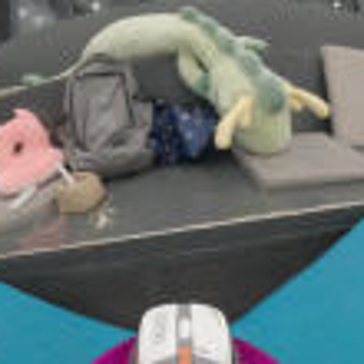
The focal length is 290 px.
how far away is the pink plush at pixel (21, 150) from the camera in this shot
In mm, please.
It's about 1021 millimeters away.

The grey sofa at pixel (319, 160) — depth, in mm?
It's 880 millimeters away.

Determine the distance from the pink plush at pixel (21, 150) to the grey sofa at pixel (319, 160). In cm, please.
Approximately 109.1 centimeters.

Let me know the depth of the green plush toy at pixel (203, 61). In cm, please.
97.6 centimeters.

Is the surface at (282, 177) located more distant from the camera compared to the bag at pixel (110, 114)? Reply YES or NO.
NO

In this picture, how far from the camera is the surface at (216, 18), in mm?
It's 1495 millimeters away.

